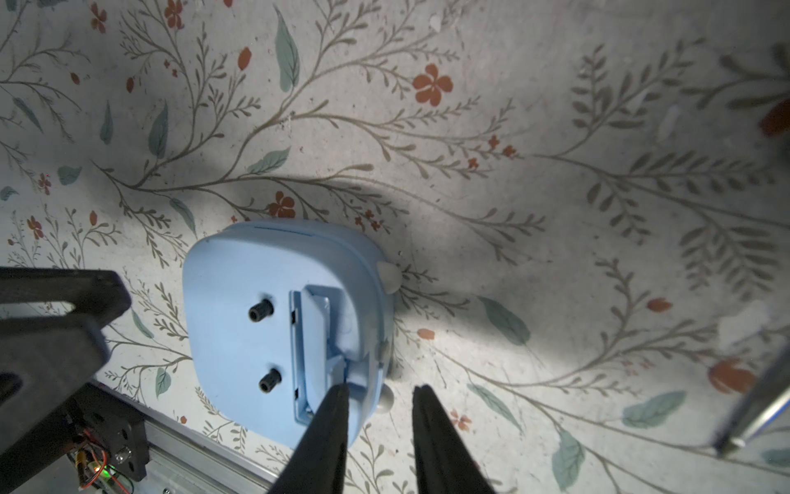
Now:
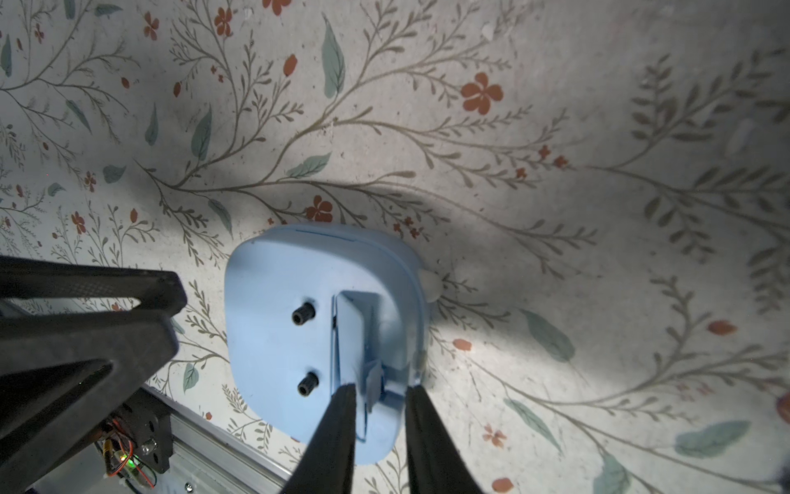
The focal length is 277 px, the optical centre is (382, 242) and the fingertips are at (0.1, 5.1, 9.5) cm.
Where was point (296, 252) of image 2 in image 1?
[252, 249]
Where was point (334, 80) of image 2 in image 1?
[289, 73]
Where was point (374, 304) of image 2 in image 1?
[335, 298]
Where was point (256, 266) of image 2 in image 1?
[212, 264]
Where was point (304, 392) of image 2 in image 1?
[266, 388]
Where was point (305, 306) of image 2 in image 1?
[263, 303]
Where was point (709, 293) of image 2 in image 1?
[647, 273]
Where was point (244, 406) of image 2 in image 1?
[219, 408]
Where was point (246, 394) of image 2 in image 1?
[210, 395]
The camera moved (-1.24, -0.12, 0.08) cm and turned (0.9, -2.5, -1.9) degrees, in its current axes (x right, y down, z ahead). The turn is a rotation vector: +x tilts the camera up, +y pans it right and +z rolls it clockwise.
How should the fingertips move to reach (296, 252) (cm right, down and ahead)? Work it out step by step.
In image 1: (252, 249)
Lens distortion: small
Without the rotation = (252, 249) rotated by (-0.9, 2.5, 1.9) degrees = (266, 249)
Shift in x = 266 − 296 = -30 px
Pixels from centre = 266 − 382 = -116 px
Depth = (focal length × move right − pixels from centre × move ahead) ÷ shift = (277 × (-1.24) − (-116) × 0.08) ÷ (-30) = (-343.48 − (-9.28)) ÷ (-30) = -334.2 ÷ (-30) = 11.1 cm
Right of the camera = (x − centre x) × depth ÷ focal length = (296 − 382) × 11.1 ÷ 277 = -3.4 cm
Down from the camera = (y − centre y) × depth ÷ focal length = (252 − 242) × 11.1 ÷ 277 = 0.4 cm
From the fingertips = (right, down, depth) − fingertips = (-3.4, 0.4, 11.1) − (0.1, 5.1, 9.5) = (-3.5, -4.7, 1.6) cm
Is that point where the fingertips would close? no
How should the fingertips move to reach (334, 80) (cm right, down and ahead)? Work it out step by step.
In image 1: (289, 73)
Lens distortion: small
Without the rotation = (289, 73) rotated by (-0.9, 2.5, 1.9) degrees = (308, 78)
Shift in x = 308 − 334 = -26 px
Pixels from centre = 308 − 382 = -74 px
Depth = (focal length × move right − pixels from centre × move ahead) ÷ shift = (277 × (-1.24) − (-74) × 0.08) ÷ (-26) = (-343.48 − (-5.92)) ÷ (-26) = -337.56 ÷ (-26) = 13.0 cm
Right of the camera ≈ -2.3 cm
Down from the camera ≈ -7.1 cm
From the fingertips = (right, down, depth) − fingertips = (-2.3, -7.1, 13.0) − (0.1, 5.1, 9.5) = (-2.4, -12.2, 3.5) cm
Is that point where the fingertips would close? no
